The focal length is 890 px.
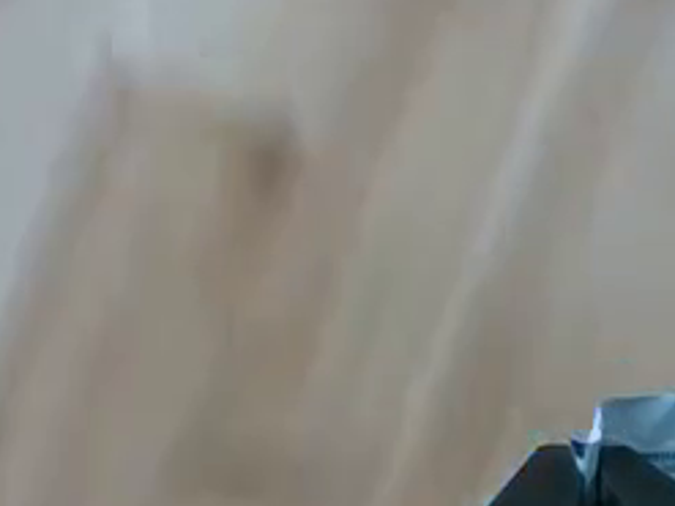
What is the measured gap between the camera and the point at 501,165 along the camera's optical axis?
0.559 feet

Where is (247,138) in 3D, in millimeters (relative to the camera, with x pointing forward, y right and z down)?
(182, -16, -22)

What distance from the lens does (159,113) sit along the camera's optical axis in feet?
0.610

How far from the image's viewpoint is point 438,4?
0.577ft

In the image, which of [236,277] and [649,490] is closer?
[649,490]

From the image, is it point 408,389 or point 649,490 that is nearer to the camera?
point 649,490

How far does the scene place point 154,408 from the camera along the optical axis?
0.595 ft

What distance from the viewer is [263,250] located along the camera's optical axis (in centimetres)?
17.9

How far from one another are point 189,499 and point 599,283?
0.297 ft

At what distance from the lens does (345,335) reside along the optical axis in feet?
0.572

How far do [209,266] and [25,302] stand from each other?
37mm

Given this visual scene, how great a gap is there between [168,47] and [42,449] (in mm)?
83

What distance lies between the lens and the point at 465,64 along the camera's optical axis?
0.174 meters

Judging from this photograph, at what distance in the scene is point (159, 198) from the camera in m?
0.185

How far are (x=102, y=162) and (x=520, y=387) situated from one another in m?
0.093

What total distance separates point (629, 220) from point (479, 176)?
1.19 inches

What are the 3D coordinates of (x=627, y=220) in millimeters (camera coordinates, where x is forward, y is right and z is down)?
(164, 55, -7)

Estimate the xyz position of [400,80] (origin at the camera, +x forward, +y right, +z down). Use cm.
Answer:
(17.6, 1.3, -3.3)

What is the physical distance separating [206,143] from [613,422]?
0.359 ft

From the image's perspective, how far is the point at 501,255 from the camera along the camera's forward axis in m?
0.169
